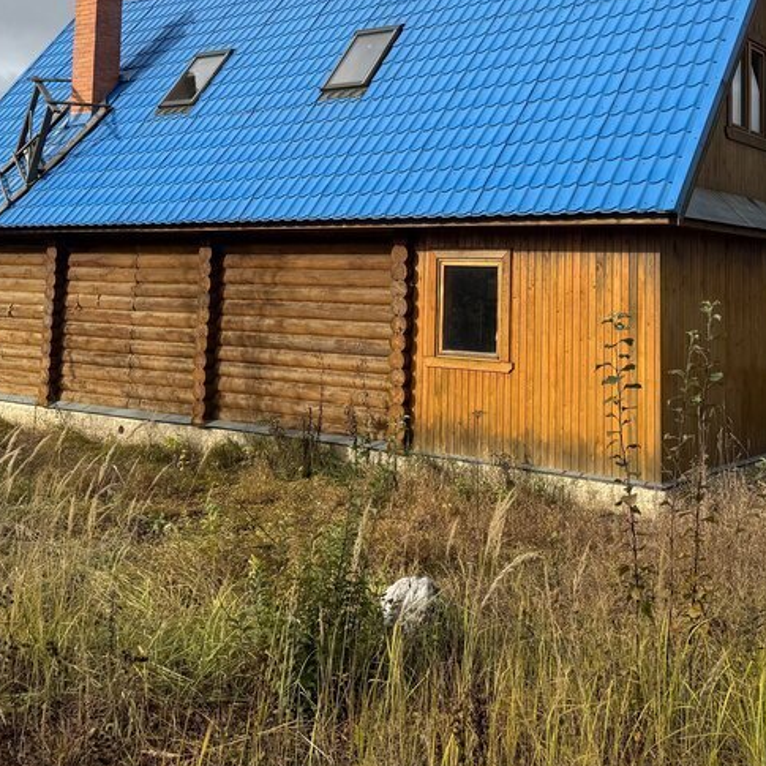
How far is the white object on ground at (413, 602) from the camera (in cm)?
473.4
